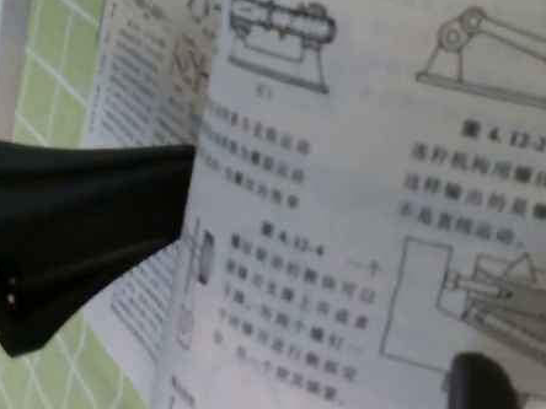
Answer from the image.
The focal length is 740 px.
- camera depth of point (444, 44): 5.3 inches
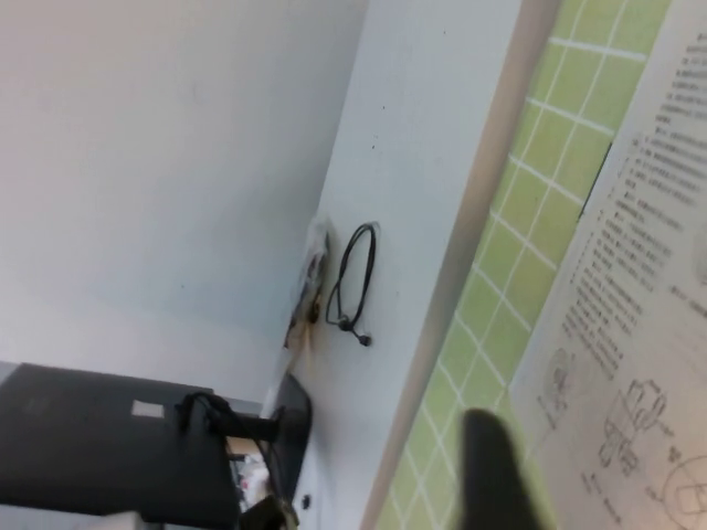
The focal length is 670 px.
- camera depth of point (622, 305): 12.0 inches
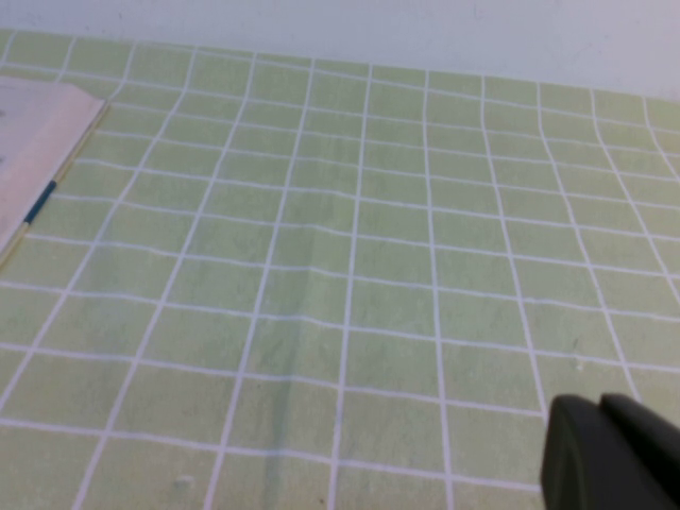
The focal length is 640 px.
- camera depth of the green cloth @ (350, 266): 14.8 inches
